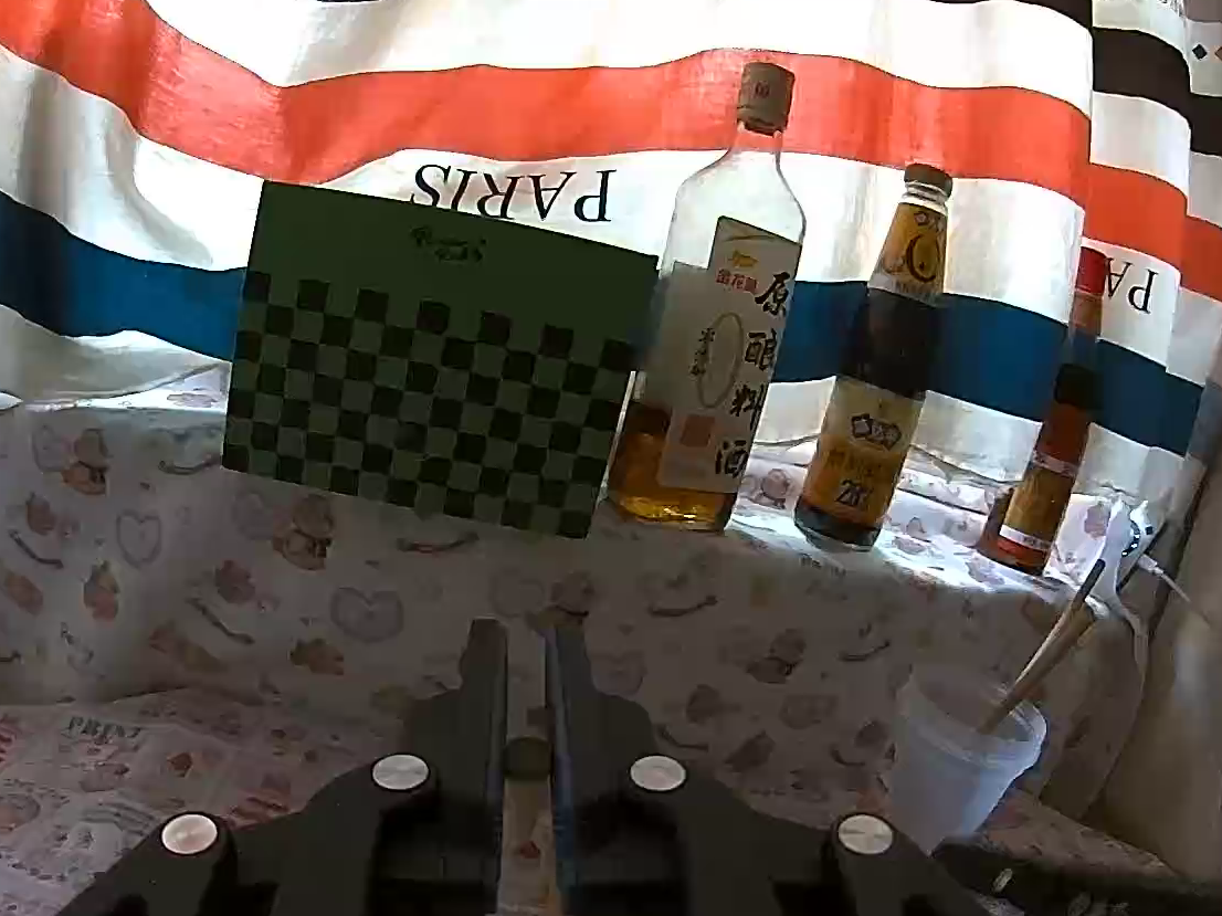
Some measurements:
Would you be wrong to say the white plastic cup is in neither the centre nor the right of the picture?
yes
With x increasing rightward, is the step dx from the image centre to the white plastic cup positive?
yes
